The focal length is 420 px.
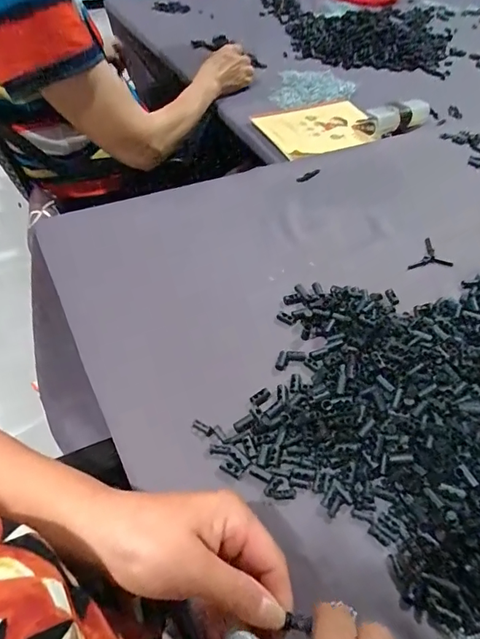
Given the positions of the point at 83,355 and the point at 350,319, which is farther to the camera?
the point at 83,355

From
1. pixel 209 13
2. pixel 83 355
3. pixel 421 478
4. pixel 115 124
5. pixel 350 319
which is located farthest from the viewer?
pixel 209 13

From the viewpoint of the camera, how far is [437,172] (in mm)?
676

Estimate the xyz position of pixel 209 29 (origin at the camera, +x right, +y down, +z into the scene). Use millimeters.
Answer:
(-86, -822, 1201)

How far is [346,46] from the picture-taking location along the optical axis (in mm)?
1024

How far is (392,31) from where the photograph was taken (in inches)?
41.74

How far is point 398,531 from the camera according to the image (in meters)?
0.327

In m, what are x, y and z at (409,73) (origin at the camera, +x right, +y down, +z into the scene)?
(0.402, -0.587, 1.011)

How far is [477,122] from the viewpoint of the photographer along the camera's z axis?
33.68 inches

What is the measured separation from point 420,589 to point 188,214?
1.479 ft

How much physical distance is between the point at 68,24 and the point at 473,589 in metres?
0.681

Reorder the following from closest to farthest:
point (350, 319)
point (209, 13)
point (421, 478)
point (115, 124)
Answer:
point (421, 478) < point (350, 319) < point (115, 124) < point (209, 13)

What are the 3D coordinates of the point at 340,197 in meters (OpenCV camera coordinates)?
(0.143, -0.173, 0.601)

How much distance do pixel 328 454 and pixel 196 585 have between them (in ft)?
0.533

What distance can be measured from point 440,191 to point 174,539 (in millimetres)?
617

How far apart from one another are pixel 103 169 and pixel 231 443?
1.809 feet

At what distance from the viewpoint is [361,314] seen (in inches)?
17.14

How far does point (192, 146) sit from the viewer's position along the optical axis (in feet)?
2.547

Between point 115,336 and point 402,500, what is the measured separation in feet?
1.164

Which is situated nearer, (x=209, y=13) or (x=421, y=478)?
(x=421, y=478)

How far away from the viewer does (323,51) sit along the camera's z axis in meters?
1.017

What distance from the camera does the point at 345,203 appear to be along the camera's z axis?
592 millimetres

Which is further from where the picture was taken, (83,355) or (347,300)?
(83,355)
